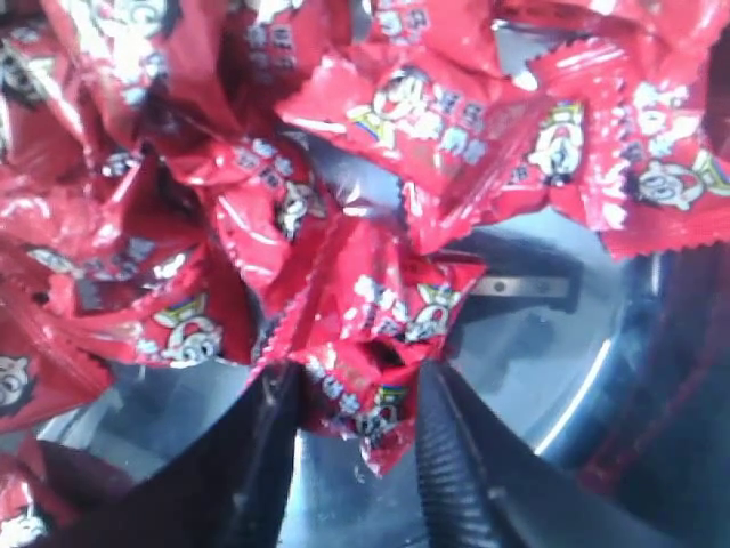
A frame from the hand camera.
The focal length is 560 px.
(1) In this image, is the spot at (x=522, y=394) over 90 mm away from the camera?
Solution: yes
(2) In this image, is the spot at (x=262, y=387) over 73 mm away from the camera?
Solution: yes
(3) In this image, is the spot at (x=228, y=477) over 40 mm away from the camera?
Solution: yes
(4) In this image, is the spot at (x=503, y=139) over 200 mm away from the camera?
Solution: no
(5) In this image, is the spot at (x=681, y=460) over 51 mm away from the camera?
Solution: yes
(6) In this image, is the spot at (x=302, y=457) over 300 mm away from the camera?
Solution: no
